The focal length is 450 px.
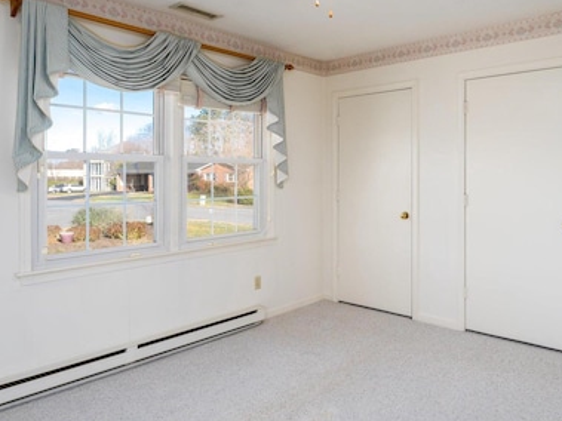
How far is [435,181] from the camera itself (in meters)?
3.78

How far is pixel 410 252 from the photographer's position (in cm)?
400

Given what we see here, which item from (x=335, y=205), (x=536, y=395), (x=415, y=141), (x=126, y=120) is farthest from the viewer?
(x=335, y=205)

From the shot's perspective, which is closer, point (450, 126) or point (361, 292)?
point (450, 126)

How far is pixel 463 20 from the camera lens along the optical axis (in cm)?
316

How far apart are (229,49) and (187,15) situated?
1.57 ft

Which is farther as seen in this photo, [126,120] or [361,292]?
[361,292]

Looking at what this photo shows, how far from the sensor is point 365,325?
3.90 meters

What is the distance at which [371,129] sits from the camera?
419 cm

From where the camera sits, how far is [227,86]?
358cm

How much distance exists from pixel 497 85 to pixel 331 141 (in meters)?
1.69

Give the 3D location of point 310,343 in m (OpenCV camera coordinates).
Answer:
(0.25, 1.01, 3.53)

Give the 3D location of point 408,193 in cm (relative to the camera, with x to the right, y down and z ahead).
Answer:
(116, -16, 397)

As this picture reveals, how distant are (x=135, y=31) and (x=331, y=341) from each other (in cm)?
267

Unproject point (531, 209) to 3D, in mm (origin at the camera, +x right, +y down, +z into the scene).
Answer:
(1896, -6, 3243)

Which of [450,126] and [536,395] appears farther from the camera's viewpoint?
[450,126]

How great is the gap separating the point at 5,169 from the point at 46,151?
0.25 metres

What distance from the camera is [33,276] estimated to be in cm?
281

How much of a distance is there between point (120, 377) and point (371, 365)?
1.63 m

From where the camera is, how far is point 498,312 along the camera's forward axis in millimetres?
3481

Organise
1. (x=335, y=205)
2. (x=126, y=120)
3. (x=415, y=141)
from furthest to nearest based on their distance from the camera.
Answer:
(x=335, y=205) > (x=415, y=141) > (x=126, y=120)

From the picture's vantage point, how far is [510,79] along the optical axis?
3.26m

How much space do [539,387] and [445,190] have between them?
163cm
